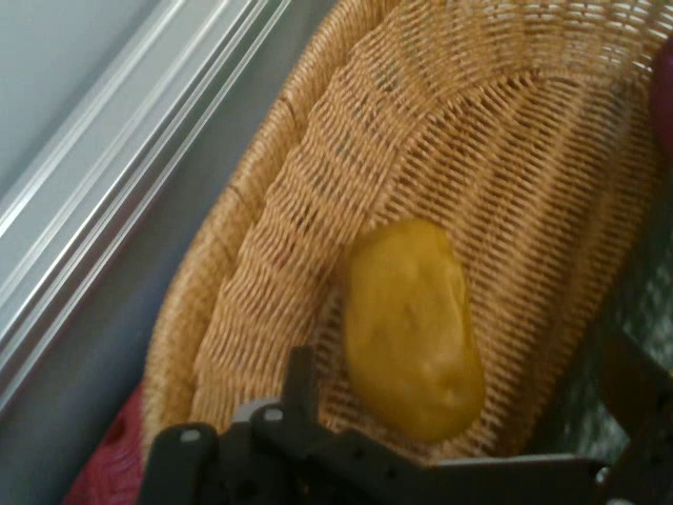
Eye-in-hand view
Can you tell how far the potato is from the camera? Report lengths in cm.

approx. 24.7 centimetres

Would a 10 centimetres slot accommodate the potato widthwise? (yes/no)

yes

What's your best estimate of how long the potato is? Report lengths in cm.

approx. 8.9 centimetres

